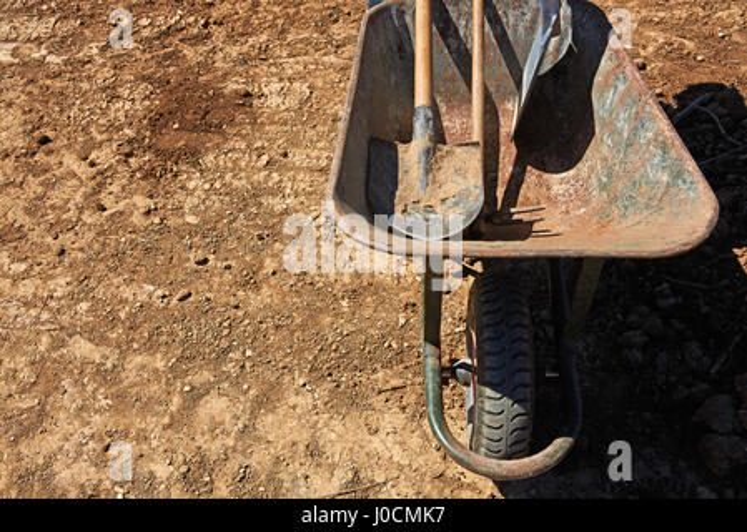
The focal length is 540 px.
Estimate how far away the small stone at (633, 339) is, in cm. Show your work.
Edge pixels: (621, 338), (649, 338)
True size ≈ 13.8 cm
Size in the image = 649 - 621 = 28 px
Distance from the camera = focal length · true size / size in the image = 540 · 13.8 / 28 = 266.1 cm
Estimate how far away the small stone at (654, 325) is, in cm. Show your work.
Edge pixels: (642, 326), (664, 326)
True size ≈ 11.1 cm
Size in the image = 664 - 642 = 22 px
Distance from the camera = focal length · true size / size in the image = 540 · 11.1 / 22 = 272.5 cm
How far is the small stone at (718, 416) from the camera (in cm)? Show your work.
Edge pixels: (692, 418), (737, 418)
True size ≈ 20.0 cm
Size in the image = 737 - 692 = 45 px
Distance from the camera = focal length · true size / size in the image = 540 · 20.0 / 45 = 240.0 cm
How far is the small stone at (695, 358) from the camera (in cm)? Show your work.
Edge pixels: (686, 342), (705, 372)
True size ≈ 17.0 cm
Size in the image = √((705 - 686)² + (372 - 342)²) = 36 px
Distance from the camera = focal length · true size / size in the image = 540 · 17.0 / 36 = 255.0 cm
